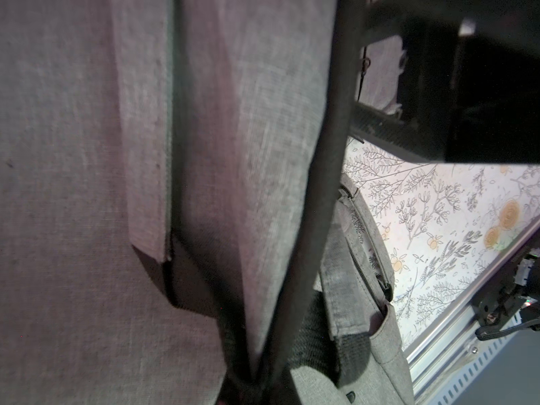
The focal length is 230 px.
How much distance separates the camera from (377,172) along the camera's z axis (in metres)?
0.249

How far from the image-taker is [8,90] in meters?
0.074

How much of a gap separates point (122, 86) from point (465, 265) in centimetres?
41.0

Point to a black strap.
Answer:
[315,210]

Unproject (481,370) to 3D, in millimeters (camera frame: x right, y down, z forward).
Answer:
(339, 252, 370)

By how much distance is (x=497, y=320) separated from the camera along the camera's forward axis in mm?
328

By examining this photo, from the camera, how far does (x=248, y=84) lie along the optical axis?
5.7 centimetres

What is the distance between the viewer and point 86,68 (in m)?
0.076

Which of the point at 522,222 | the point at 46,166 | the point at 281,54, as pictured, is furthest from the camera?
the point at 522,222

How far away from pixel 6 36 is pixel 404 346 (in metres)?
0.420

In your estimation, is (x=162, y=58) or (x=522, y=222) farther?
(x=522, y=222)

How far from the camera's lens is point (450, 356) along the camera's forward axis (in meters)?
0.337

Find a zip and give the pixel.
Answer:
(362, 275)

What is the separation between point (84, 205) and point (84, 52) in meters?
0.050

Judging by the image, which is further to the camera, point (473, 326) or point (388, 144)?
point (473, 326)

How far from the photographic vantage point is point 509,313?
32.8 cm

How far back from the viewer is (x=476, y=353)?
35.7 centimetres

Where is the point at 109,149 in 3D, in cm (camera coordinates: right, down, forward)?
(-6.0, -1.9, 8.3)

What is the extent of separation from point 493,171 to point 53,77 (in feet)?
1.394
